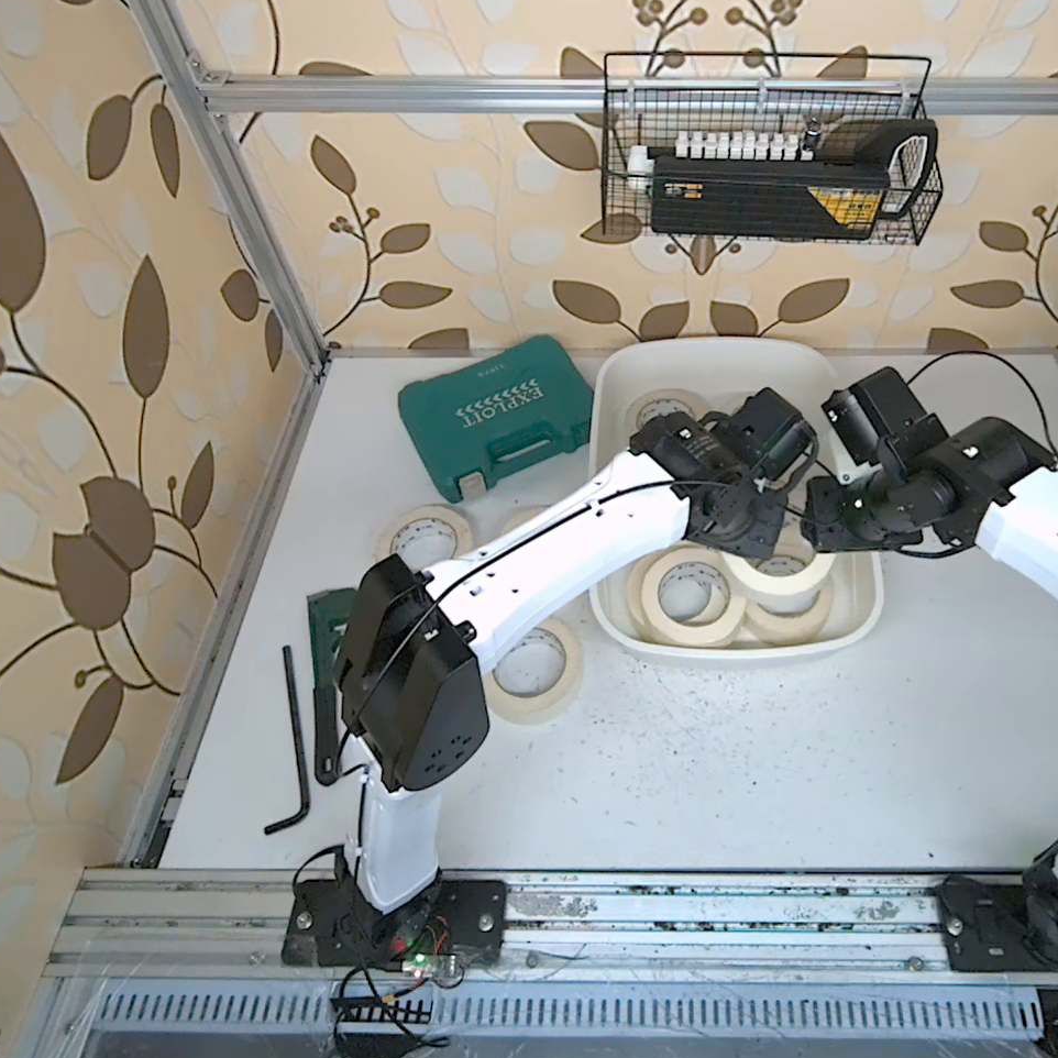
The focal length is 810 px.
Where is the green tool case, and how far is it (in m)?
(475, 422), 1.085 m
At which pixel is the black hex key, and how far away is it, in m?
(305, 798), 0.822 m
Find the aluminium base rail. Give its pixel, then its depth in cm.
(587, 950), 74.3 cm
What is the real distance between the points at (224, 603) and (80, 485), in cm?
29.7
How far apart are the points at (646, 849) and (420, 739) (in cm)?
42.9
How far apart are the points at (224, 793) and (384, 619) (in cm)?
52.2
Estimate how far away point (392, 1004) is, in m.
0.741
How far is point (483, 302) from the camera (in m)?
1.201
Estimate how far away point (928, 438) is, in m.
0.617
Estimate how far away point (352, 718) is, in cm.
52.2
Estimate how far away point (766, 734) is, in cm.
87.7
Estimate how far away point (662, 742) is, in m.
0.867
